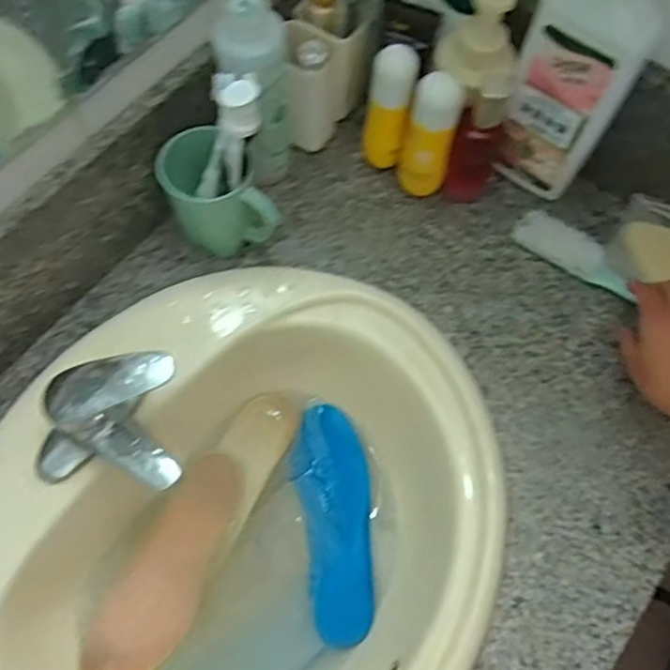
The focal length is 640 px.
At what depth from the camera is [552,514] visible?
57.5cm

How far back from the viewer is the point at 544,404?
24.28 inches

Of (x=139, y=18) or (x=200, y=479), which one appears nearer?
(x=139, y=18)

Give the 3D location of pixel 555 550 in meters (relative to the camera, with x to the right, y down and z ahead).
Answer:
(0.194, 0.189, 0.565)

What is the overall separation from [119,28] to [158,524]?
1.520ft

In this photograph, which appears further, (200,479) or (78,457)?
(200,479)

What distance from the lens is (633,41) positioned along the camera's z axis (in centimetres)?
52.6

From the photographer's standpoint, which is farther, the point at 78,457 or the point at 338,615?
the point at 338,615

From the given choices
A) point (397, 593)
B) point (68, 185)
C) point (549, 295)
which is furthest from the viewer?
point (549, 295)

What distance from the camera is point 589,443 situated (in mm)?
600

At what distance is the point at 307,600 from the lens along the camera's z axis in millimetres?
619

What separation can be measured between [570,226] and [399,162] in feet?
0.618

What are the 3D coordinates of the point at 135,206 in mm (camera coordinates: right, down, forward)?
(-195, -125, 627)

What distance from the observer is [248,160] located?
1.906ft

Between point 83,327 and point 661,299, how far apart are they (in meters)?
0.542

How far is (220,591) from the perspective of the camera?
0.617 m

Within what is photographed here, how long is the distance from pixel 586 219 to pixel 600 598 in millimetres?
375

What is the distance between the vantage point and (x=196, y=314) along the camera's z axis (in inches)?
24.65

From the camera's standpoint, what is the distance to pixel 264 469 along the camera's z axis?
2.159ft

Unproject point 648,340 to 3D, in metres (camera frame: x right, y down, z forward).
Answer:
(0.273, 0.004, 0.558)

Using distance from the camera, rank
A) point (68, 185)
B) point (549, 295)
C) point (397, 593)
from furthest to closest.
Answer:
point (549, 295)
point (397, 593)
point (68, 185)

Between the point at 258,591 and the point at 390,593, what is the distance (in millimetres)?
127

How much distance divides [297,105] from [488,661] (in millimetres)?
551
